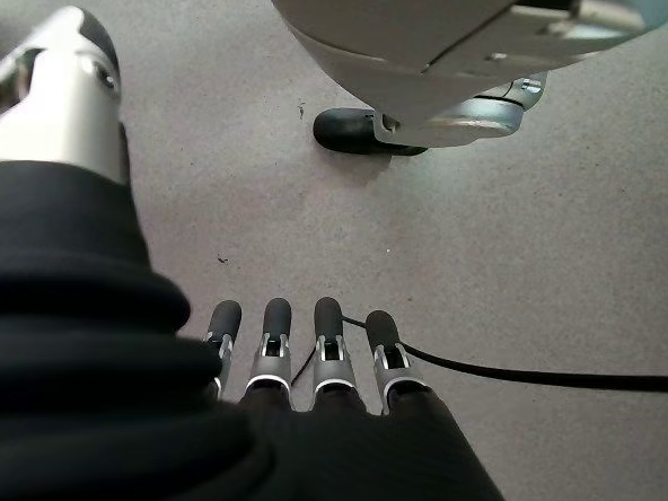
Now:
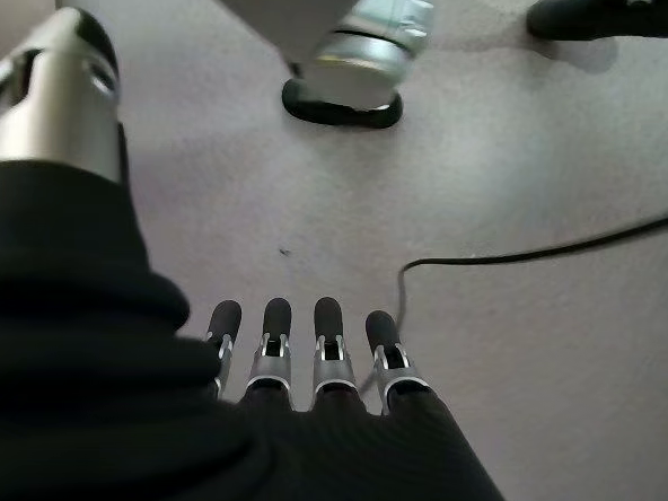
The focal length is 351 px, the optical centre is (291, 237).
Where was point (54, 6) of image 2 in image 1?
out of view
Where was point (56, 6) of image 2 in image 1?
out of view
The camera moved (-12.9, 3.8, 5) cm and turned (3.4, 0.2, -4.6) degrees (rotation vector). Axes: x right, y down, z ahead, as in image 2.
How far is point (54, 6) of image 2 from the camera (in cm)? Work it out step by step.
Match in image 1: out of view, so can't triangulate
Depth ≈ 55.9 cm
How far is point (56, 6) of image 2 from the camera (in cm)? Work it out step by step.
Match in image 1: out of view, so can't triangulate
Depth ≈ 56.3 cm
